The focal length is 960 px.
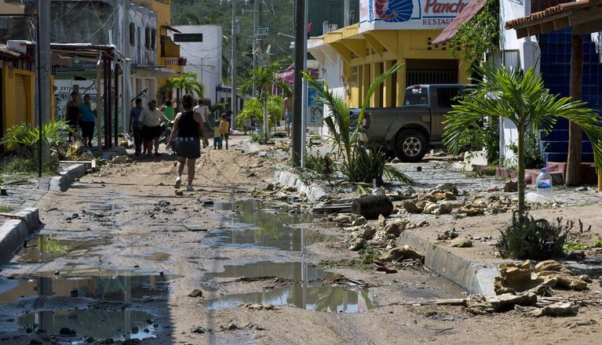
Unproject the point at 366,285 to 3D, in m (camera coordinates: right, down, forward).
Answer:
(0.58, 1.00, 8.51)

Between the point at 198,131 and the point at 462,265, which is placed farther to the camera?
the point at 198,131

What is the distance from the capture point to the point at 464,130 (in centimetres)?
973

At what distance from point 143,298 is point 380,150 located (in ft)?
33.8

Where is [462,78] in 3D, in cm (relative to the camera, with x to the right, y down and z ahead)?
(534, -309, 3175)

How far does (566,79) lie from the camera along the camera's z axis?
18312 millimetres

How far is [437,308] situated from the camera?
291 inches

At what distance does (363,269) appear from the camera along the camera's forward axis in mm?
9430

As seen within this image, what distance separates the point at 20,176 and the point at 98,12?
98.7 ft

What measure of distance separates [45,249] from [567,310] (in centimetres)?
607

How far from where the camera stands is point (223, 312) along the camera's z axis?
729 cm

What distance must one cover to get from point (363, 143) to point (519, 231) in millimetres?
9563

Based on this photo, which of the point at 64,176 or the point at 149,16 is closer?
the point at 64,176

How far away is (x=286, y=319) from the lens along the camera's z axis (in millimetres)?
7043

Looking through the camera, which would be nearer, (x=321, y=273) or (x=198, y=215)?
(x=321, y=273)

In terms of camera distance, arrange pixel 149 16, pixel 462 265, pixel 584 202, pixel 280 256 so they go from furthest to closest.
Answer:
pixel 149 16
pixel 584 202
pixel 280 256
pixel 462 265

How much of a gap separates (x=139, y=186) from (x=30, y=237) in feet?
24.4

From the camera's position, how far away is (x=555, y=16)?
14.8 meters

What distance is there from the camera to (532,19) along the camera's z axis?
51.2 ft

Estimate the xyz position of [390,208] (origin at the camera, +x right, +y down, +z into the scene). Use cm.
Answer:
(125, 51, 1348)

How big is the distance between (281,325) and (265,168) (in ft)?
54.6

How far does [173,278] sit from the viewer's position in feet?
28.9

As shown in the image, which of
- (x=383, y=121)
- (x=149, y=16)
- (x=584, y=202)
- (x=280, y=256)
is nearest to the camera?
(x=280, y=256)
